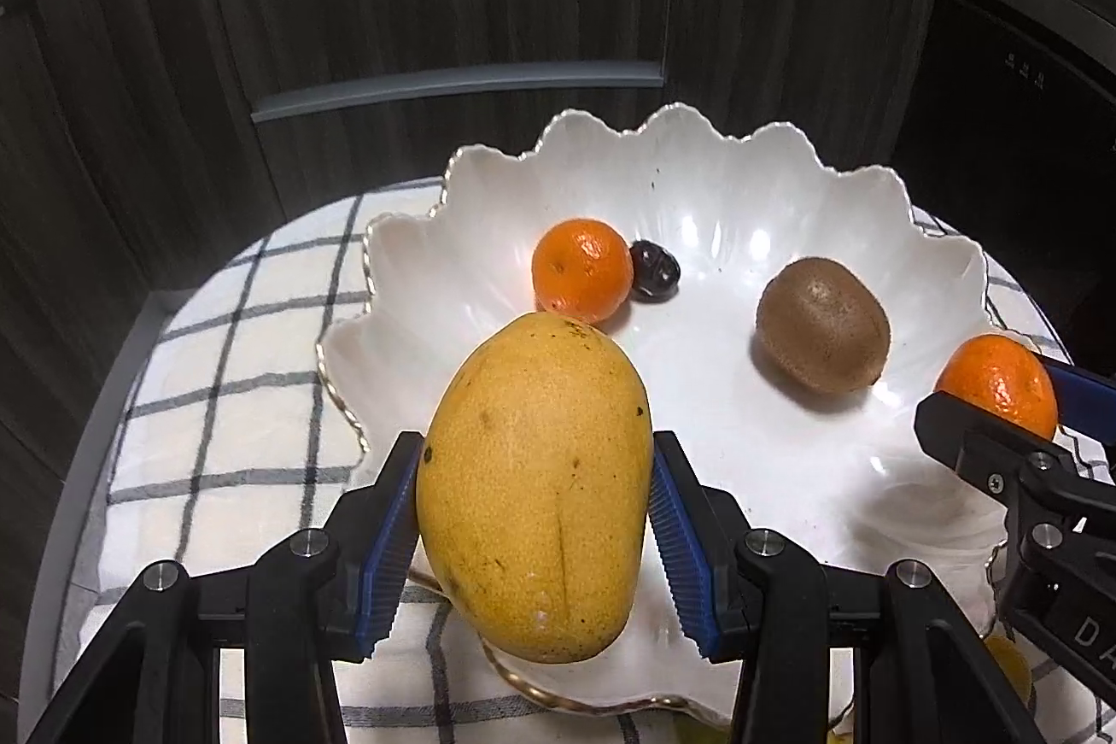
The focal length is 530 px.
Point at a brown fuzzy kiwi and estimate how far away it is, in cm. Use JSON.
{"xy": [821, 339], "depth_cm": 19.1}
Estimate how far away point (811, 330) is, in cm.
19.4
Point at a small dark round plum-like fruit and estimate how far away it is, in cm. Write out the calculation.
Position in the image: (652, 267)
Opposite edges: (654, 244), (657, 302)
Size in the image = √((657 - 654)² + (302 - 244)²) = 58 px
Actual size ≈ 2.9 cm
Distance from the camera = focal length × actual size / size in the image = 530 × 2.9 / 58 = 26.5 cm
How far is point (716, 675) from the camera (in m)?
0.117
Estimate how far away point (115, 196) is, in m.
0.708
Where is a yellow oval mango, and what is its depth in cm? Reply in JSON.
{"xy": [534, 491], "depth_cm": 9.1}
